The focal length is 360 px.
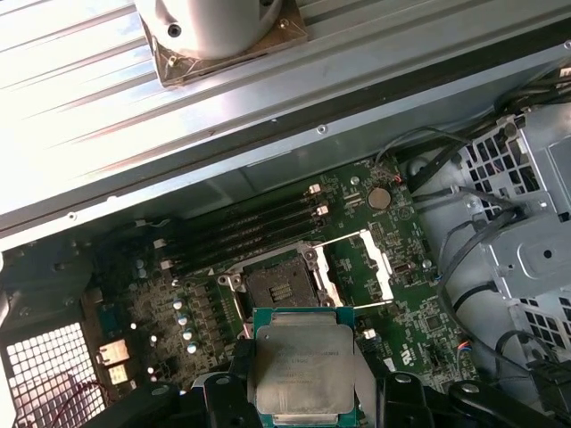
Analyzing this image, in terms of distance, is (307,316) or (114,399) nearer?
(307,316)

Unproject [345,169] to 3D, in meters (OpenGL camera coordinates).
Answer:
(0.058, 0.045, -0.332)

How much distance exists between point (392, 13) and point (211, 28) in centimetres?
18.6

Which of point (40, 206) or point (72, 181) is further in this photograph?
point (72, 181)

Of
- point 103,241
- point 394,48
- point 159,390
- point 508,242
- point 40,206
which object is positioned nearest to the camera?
point 159,390

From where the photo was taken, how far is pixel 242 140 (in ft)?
0.603

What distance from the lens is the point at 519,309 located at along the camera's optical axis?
0.329m

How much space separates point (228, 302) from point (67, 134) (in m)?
0.245

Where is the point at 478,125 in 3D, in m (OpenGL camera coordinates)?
(0.175, 0.083, -0.315)

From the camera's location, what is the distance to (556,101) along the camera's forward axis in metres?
0.242

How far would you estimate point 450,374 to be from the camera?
0.315 m

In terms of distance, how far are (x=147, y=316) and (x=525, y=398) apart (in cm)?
35.0

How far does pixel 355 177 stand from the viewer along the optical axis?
33.0 centimetres

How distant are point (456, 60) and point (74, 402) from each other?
33.4cm

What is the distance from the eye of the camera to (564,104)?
249 millimetres

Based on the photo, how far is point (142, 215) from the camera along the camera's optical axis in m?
0.276

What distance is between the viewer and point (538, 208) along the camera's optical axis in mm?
257

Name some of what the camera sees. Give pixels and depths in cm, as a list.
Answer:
- cpu cover (364, 267): 32.4 cm
